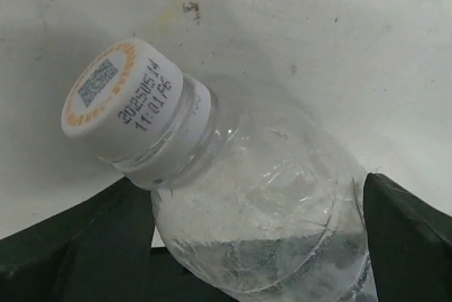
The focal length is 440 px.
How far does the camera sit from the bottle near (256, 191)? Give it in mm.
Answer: It's roughly 126mm from the lens.
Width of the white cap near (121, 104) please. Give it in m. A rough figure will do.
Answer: I'd say 0.03m.
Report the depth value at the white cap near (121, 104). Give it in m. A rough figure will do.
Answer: It's roughly 0.09m from the lens.
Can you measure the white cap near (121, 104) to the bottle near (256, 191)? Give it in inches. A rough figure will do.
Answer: Around 2in.
